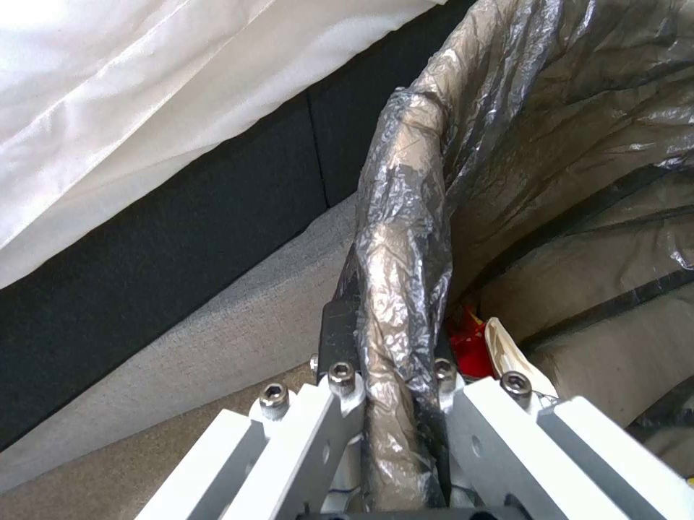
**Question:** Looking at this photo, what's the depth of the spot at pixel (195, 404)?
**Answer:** 53.7 cm.

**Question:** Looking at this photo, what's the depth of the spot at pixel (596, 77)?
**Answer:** 18.8 cm.

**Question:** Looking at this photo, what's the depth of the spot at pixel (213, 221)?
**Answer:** 36.4 cm.

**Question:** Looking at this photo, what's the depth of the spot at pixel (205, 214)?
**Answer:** 35.3 cm.

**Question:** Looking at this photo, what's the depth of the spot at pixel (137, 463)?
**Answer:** 52.9 cm.

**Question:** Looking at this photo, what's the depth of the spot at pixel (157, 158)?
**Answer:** 28.1 cm.

